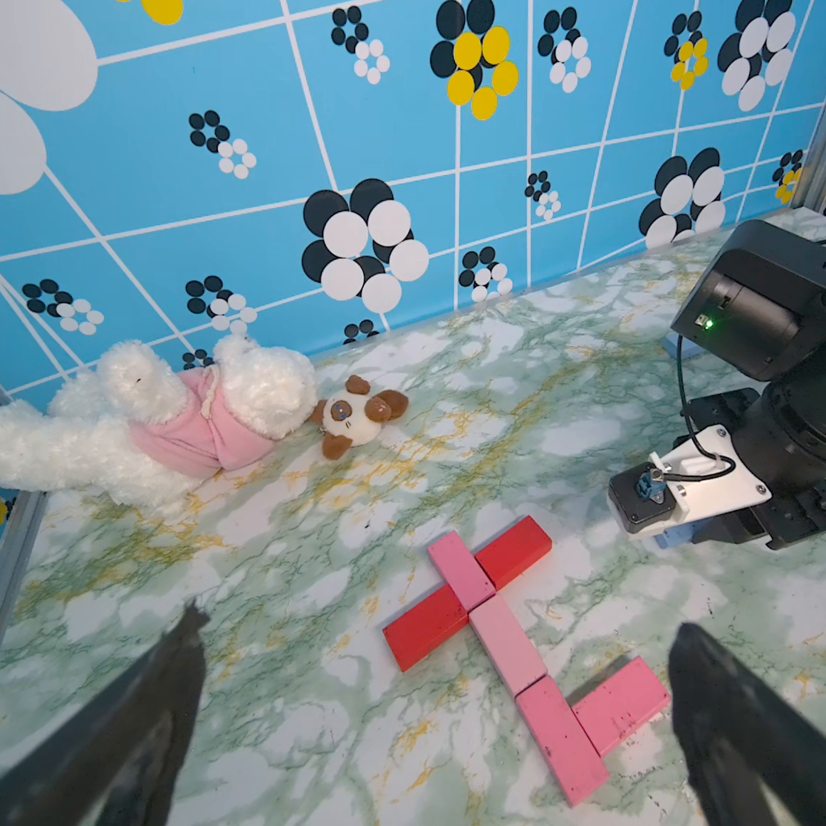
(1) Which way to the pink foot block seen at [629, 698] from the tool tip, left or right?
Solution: right
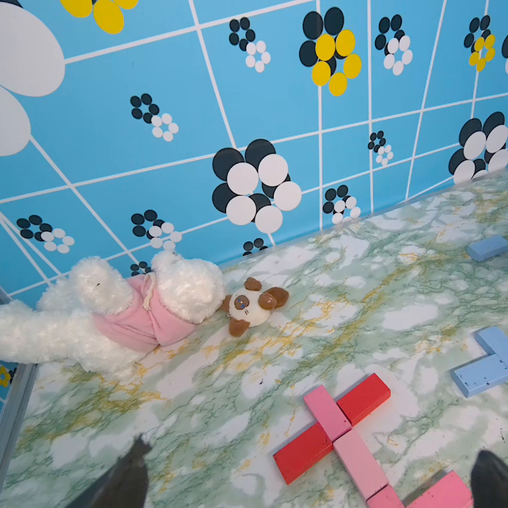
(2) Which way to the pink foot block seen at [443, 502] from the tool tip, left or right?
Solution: right
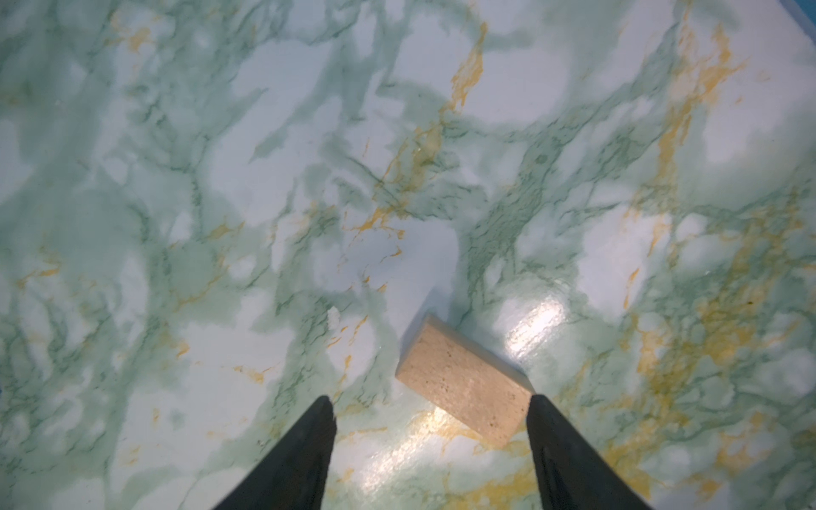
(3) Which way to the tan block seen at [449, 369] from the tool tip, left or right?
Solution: right
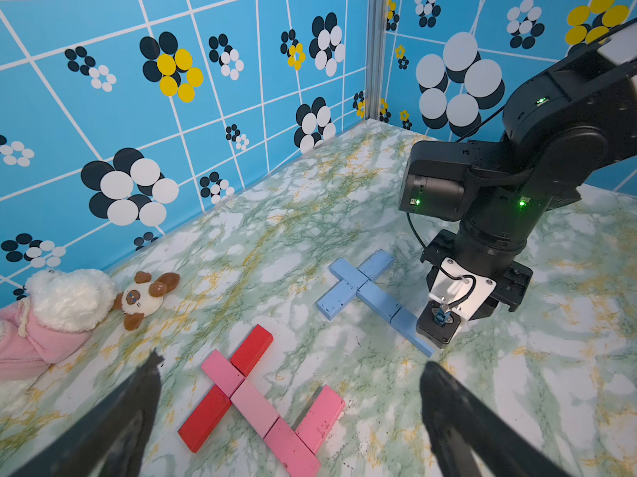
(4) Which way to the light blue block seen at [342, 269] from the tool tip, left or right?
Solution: right
